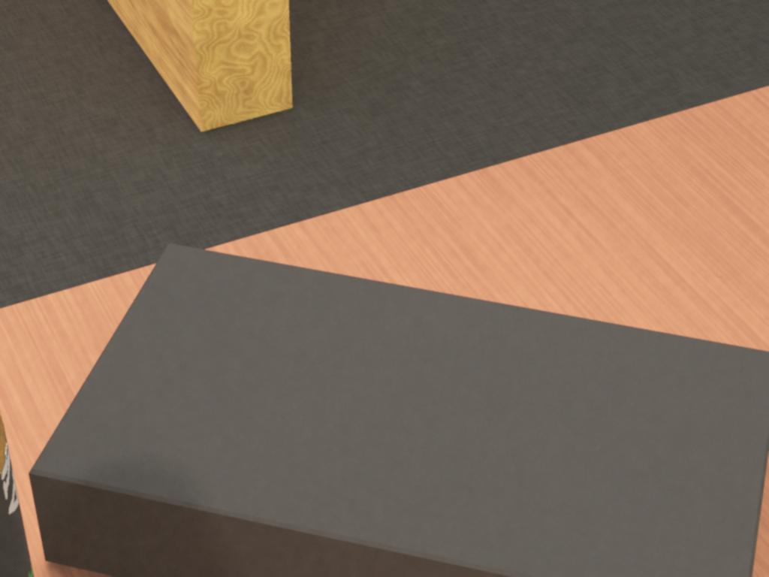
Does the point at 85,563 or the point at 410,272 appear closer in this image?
the point at 85,563

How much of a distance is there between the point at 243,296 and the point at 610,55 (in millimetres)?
1590

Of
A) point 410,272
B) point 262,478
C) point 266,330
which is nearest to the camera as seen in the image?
point 262,478

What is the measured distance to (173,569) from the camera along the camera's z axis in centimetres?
37.7

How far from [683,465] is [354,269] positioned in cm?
13.6

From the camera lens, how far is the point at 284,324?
407mm

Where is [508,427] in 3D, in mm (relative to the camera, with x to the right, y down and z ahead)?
(29, 32, 380)

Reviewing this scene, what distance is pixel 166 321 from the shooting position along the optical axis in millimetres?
408

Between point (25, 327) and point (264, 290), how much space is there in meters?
0.078

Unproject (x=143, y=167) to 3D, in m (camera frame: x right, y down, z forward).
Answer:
(-0.261, -0.131, 1.772)

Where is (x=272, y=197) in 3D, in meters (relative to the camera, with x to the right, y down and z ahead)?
(-0.118, -0.096, 1.731)

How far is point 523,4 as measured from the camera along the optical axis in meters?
2.042

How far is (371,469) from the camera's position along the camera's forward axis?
37.0 cm

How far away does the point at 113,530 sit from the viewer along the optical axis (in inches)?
14.71

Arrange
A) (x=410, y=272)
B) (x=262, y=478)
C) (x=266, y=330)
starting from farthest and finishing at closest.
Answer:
(x=410, y=272)
(x=266, y=330)
(x=262, y=478)

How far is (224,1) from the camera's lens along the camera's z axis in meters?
1.731

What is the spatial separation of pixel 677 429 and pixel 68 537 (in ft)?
0.470

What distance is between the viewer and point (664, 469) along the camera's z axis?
0.370 metres

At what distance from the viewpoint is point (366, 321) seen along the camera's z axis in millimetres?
409

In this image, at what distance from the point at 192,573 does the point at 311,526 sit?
37 mm

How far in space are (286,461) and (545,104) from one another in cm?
153.3

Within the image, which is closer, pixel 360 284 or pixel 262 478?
pixel 262 478
